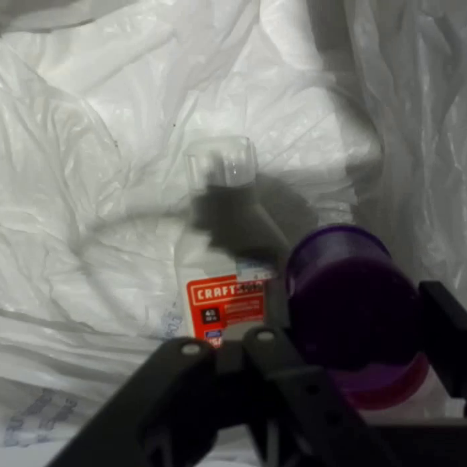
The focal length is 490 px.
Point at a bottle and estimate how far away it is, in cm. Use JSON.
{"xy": [231, 249], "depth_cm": 24.6}
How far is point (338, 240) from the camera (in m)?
0.170
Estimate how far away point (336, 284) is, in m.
0.147
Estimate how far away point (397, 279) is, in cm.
14.8
